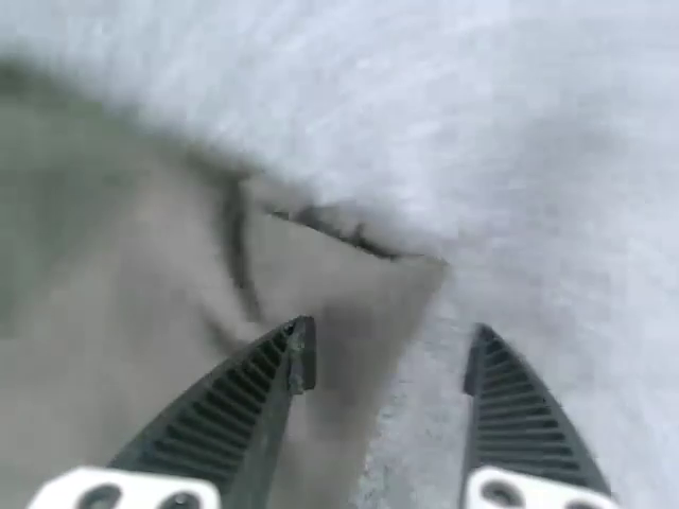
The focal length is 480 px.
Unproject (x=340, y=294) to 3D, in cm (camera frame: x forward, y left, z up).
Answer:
(15.9, 0.3, -1.3)

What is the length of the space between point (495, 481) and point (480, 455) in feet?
0.034

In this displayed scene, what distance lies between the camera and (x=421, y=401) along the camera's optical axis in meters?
0.188

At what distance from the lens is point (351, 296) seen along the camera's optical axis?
0.523 feet

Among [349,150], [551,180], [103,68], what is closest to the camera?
[103,68]

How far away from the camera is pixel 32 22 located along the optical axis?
0.127 metres

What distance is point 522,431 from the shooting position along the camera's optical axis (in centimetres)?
8.8

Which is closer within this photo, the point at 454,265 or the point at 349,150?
the point at 349,150

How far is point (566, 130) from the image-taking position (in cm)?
17.2

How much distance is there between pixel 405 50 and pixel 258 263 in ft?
0.269

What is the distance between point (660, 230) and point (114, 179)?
7.93 inches

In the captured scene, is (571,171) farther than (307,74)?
Yes

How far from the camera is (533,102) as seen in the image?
0.544 ft

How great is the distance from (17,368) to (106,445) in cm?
3.7

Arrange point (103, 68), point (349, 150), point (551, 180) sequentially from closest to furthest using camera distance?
1. point (103, 68)
2. point (349, 150)
3. point (551, 180)

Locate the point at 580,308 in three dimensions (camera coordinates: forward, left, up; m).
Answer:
(0.194, -0.093, -0.021)

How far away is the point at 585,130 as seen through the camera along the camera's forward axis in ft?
0.569

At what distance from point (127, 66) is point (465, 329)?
0.143 metres

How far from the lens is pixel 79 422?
15.7 centimetres

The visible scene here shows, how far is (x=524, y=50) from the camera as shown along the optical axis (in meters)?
0.160

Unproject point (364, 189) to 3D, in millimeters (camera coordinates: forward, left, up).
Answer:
(161, -5, 22)

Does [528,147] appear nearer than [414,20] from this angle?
No

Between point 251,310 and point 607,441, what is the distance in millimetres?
172
